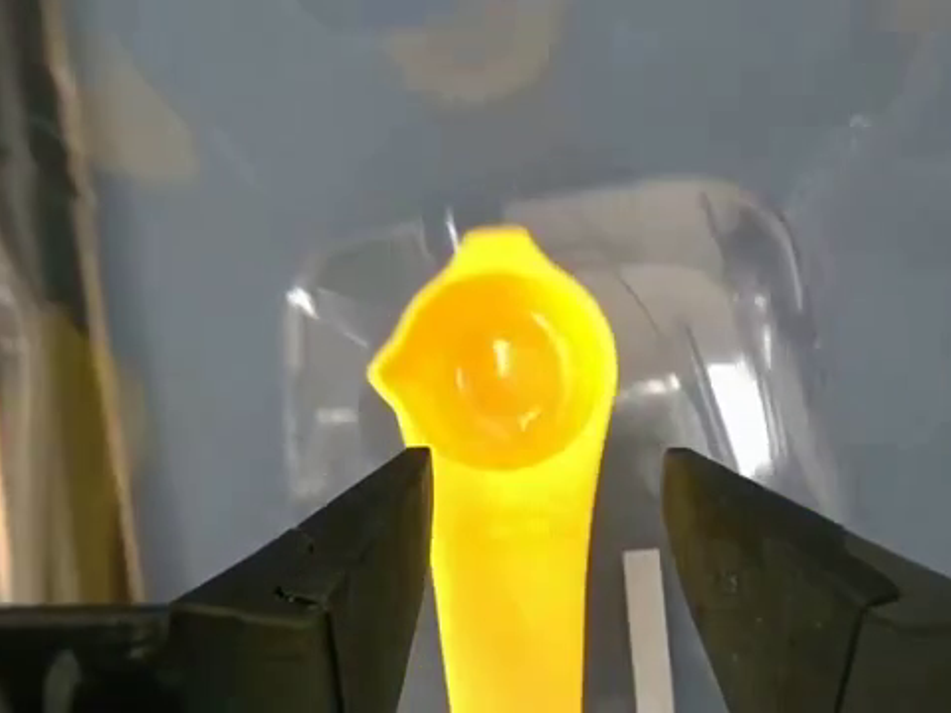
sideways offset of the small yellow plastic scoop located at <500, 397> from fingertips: left by 0.8 centimeters
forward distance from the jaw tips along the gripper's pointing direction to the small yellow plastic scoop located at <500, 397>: 6.0 centimeters
